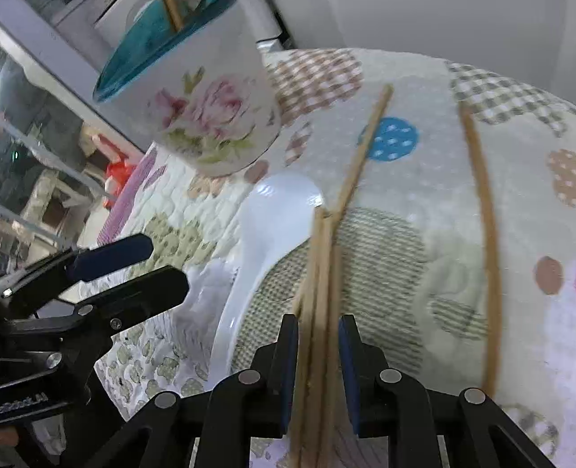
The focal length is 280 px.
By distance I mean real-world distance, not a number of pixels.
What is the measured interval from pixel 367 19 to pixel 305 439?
1.338 feet

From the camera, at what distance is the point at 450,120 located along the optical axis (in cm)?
15.6

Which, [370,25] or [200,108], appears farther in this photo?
[370,25]

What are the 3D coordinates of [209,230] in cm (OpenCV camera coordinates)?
(-5.7, -0.3, 19.6)

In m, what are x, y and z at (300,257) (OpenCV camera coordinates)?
(0.007, 0.013, 0.153)

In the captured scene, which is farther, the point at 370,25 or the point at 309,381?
the point at 370,25

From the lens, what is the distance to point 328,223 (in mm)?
154

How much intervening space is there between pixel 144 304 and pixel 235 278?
0.225ft

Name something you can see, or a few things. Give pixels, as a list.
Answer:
- quilted mat [555, 330]

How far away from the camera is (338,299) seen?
0.443 feet

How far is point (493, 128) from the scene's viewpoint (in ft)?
0.46

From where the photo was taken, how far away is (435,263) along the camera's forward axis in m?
0.13

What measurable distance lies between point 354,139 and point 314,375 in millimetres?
150

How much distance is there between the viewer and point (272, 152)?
20.4 centimetres

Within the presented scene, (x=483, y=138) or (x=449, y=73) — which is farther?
(x=449, y=73)

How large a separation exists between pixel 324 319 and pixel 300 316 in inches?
0.58

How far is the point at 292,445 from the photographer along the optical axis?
106mm

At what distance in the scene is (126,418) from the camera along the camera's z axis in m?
0.16
